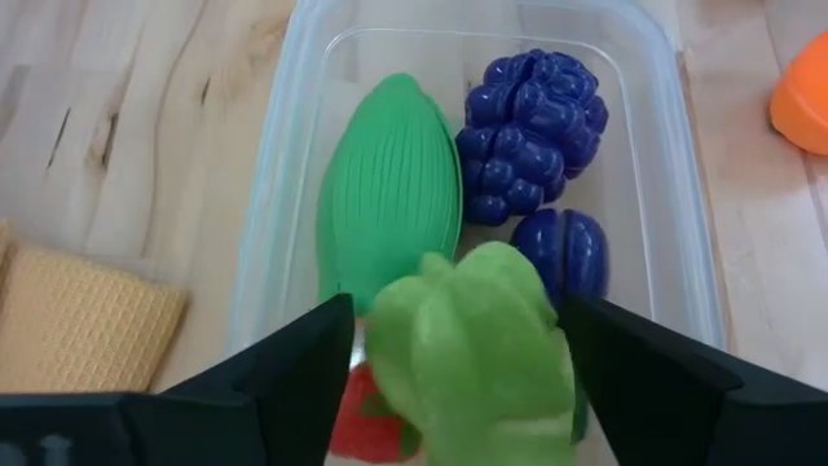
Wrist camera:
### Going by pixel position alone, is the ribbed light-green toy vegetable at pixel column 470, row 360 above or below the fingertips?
The ribbed light-green toy vegetable at pixel column 470, row 360 appears below the fingertips in the picture.

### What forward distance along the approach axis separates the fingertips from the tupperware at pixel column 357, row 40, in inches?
5 inches from the fingertips.

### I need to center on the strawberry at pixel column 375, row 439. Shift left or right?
Confirmed: left.

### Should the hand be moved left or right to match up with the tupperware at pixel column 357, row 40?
Left, I think.

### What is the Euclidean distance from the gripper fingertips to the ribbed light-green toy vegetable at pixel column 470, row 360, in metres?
About 0.02 metres.

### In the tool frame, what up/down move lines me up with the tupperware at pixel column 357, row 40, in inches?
It's 3 inches up.

